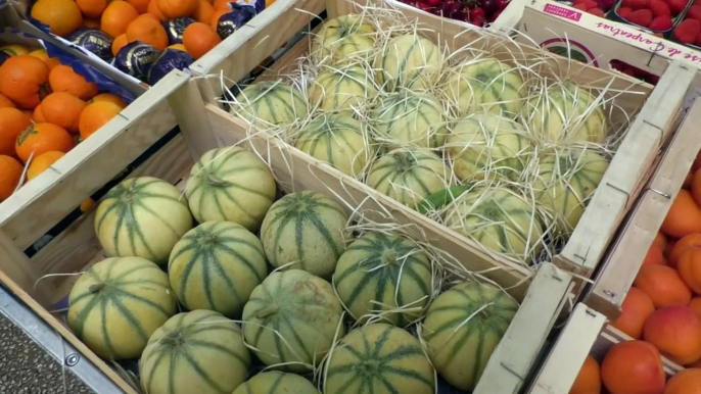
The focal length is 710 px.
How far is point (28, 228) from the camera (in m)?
0.811
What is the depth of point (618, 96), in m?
0.948
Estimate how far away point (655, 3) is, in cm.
126.2
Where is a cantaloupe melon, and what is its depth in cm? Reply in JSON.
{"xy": [120, 306], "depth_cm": 76.1}
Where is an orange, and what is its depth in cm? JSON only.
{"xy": [42, 140], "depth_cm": 98.5}
